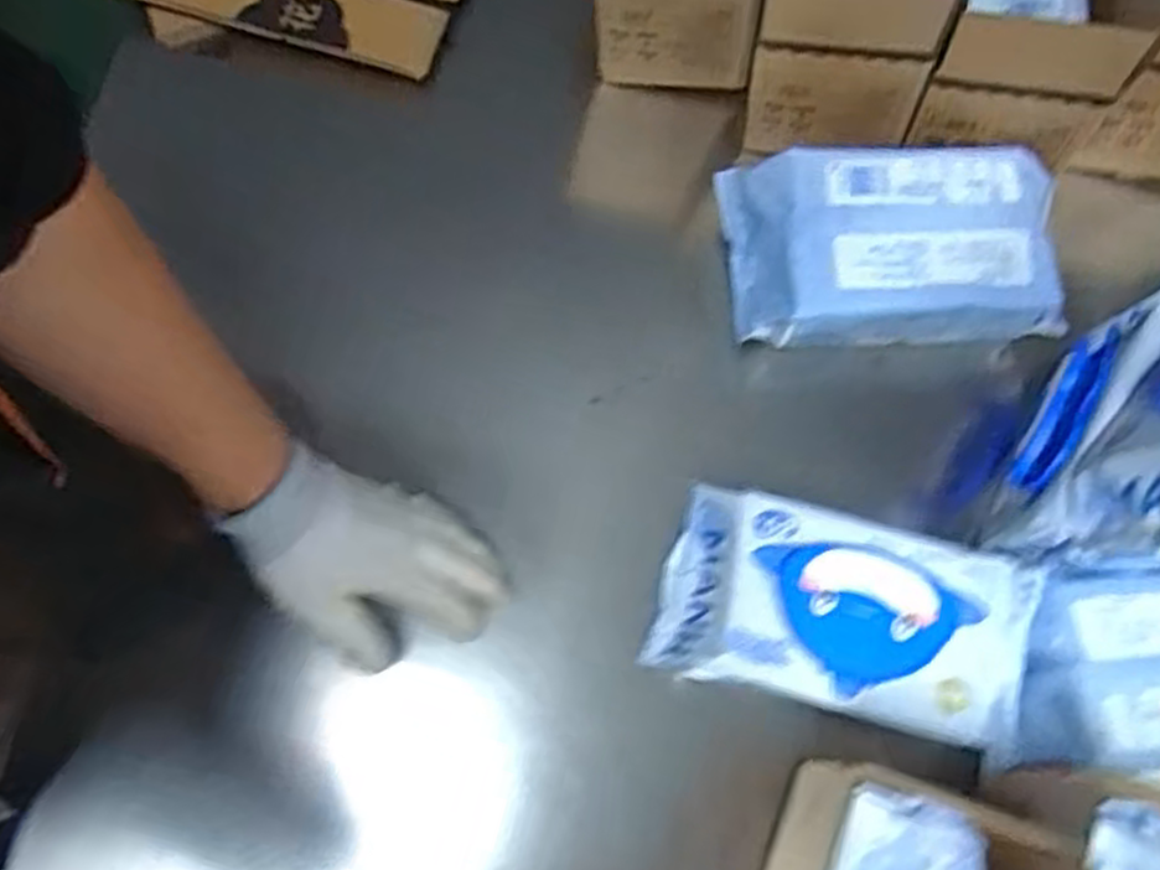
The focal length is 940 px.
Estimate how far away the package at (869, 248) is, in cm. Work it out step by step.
Edges: (724, 250), (1053, 241)
Physical size ≈ 20.2 cm
Size in pixels = sqrt((1053 - 724)^2 + (250 - 241)^2) = 329 px
Distance = focal length * physical size / size in pixels = 940 * 20.2 / 329 = 57.7 cm
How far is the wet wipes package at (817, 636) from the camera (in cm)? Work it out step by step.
Edges: (661, 570), (1025, 663)
Physical size ≈ 21.0 cm
Size in pixels = sqrt((1025 - 661)^2 + (663 - 570)^2) = 376 px
Distance = focal length * physical size / size in pixels = 940 * 21.0 / 376 = 52.5 cm
